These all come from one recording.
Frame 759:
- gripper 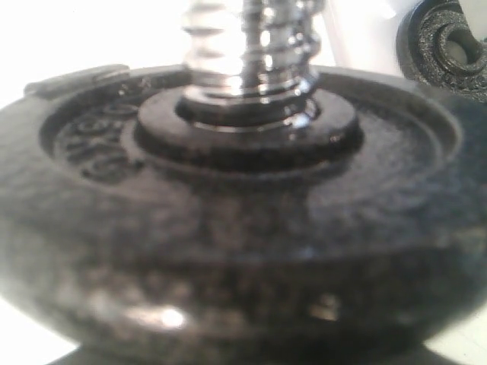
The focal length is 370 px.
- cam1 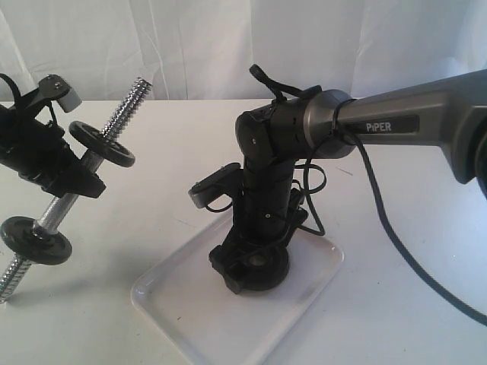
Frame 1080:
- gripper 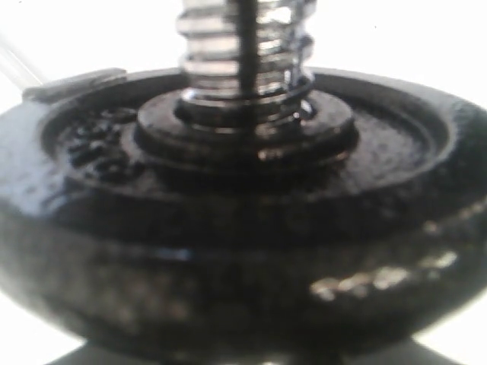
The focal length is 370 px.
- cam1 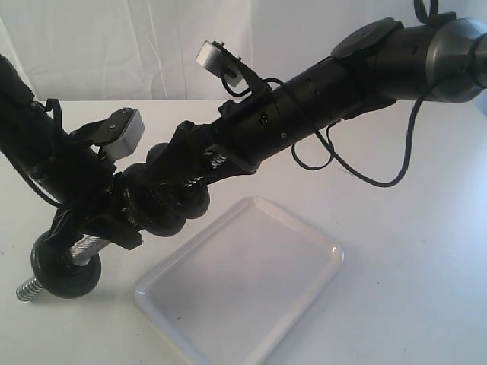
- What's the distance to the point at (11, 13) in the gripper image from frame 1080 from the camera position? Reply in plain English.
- Close to 25.0cm.
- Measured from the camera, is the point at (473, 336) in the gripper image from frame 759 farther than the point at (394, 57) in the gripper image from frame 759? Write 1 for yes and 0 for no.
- 0
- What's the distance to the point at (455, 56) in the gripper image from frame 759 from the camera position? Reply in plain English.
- Close to 29.8cm.
